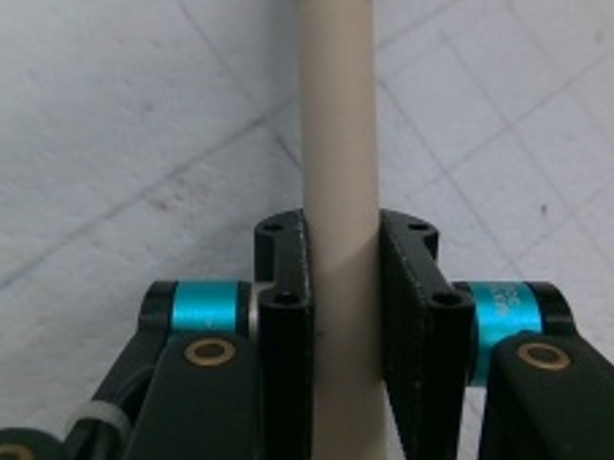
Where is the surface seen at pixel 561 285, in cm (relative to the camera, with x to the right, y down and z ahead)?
(5.5, 1.2, 12.9)

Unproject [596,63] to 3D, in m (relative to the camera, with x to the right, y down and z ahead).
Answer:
(0.069, -0.040, 0.143)

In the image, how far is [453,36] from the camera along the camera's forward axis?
0.14m

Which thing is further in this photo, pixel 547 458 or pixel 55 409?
pixel 55 409

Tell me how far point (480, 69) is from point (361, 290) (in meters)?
0.07

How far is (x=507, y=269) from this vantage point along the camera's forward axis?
0.13 meters

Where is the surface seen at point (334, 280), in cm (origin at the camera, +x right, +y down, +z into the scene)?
(0.4, 0.8, 9.4)

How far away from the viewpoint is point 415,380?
0.08 meters

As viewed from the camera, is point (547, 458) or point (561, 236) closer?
point (547, 458)

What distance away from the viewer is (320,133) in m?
0.10

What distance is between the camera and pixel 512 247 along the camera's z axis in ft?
0.42

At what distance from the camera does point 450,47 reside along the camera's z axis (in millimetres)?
135

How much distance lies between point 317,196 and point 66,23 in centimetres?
6.6

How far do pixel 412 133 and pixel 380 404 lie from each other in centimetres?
6.0

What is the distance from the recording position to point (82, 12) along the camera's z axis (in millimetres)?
118

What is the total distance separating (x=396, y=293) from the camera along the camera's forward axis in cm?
8.7

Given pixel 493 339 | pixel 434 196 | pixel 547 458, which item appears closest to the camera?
pixel 547 458

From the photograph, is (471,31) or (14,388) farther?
(471,31)

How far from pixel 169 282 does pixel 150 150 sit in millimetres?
40

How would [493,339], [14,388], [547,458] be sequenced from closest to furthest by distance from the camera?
1. [547,458]
2. [493,339]
3. [14,388]

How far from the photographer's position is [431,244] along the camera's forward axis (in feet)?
0.31

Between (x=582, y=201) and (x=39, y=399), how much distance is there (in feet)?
0.39

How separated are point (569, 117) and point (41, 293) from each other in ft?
0.39
